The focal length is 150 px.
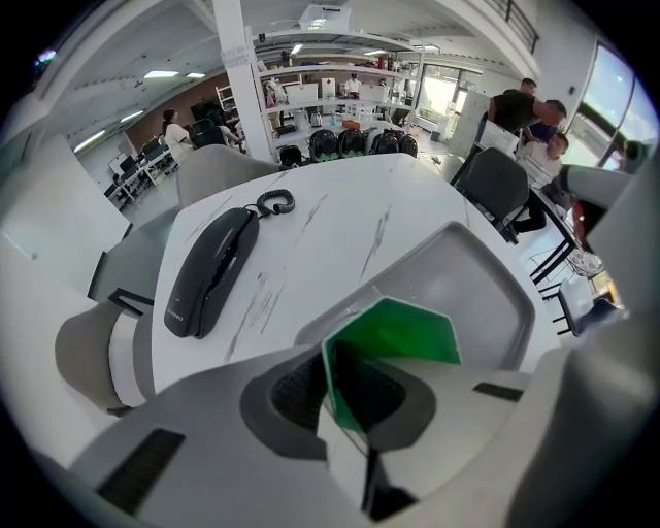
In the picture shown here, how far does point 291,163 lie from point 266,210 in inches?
66.16

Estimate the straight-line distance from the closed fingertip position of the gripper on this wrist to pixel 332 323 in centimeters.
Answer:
5.7

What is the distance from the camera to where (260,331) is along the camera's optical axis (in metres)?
0.172

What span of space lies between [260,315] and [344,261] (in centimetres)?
13.4

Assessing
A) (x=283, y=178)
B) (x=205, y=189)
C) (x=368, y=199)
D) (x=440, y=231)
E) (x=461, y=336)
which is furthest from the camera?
(x=205, y=189)

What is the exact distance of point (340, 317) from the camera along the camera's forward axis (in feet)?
0.554

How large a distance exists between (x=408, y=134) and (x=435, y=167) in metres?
0.756

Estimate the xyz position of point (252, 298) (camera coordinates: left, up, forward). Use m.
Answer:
(0.104, -0.045, 0.193)

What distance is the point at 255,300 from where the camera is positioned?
0.628ft

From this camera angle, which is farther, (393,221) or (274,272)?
(393,221)

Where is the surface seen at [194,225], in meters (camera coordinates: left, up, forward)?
(0.294, 0.086, 0.270)

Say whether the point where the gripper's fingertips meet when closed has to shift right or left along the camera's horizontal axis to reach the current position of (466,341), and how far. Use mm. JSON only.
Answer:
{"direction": "right", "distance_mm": 164}

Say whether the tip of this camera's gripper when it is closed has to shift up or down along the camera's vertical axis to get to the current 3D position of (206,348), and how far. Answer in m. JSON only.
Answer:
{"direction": "down", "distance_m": 0.056}

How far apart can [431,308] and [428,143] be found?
459.3cm

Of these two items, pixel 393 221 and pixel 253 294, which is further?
pixel 393 221

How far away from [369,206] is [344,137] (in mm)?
1891

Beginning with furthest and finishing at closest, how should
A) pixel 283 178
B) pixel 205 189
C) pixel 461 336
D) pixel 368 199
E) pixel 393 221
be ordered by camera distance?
pixel 205 189 > pixel 283 178 > pixel 368 199 > pixel 393 221 > pixel 461 336

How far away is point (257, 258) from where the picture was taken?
224 millimetres

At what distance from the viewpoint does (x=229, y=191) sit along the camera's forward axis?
1.061ft

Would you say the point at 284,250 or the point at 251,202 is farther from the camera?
the point at 251,202

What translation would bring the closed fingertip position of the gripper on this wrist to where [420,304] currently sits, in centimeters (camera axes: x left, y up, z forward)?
(-10.4, 0.4, 6.4)

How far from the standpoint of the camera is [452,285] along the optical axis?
183mm

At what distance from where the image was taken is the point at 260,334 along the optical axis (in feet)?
0.556

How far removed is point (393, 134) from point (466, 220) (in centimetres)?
190.0

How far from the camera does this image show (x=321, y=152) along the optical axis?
1.591m

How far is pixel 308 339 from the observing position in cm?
15.5

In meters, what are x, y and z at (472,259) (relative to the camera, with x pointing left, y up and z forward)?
(-0.235, 0.009, 0.201)
